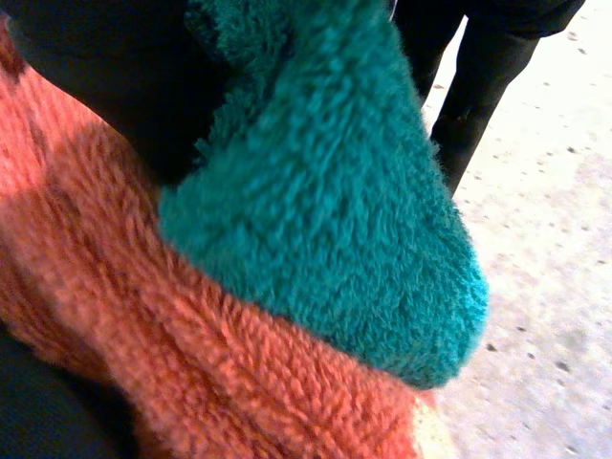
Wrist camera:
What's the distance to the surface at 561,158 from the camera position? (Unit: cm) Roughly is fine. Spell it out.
Forty-six centimetres
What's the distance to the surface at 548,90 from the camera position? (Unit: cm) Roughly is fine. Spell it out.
Forty-eight centimetres
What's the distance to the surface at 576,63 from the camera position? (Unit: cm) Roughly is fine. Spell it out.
Forty-eight centimetres
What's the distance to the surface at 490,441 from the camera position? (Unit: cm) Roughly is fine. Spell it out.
Forty centimetres
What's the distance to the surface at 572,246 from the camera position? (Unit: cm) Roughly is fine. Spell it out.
Forty-three centimetres
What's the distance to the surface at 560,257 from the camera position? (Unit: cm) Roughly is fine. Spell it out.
Forty-three centimetres
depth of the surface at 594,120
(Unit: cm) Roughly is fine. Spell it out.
Forty-six centimetres
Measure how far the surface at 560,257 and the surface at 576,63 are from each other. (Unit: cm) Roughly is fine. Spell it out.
Twenty-six centimetres
